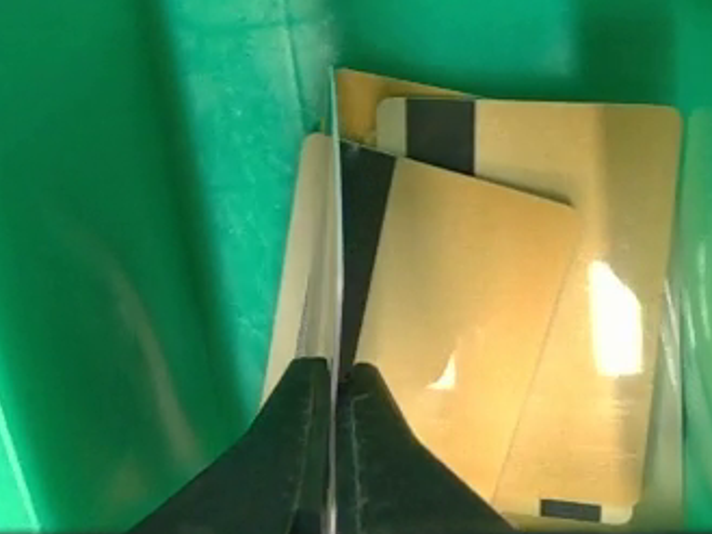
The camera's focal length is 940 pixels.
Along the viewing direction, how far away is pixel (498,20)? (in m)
0.17 metres
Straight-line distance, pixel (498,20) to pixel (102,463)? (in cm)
10 centimetres
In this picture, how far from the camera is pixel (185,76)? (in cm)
18 centimetres
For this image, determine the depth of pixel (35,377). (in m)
0.13 metres
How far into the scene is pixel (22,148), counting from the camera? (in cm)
13 centimetres
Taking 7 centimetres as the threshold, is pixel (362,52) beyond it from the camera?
yes
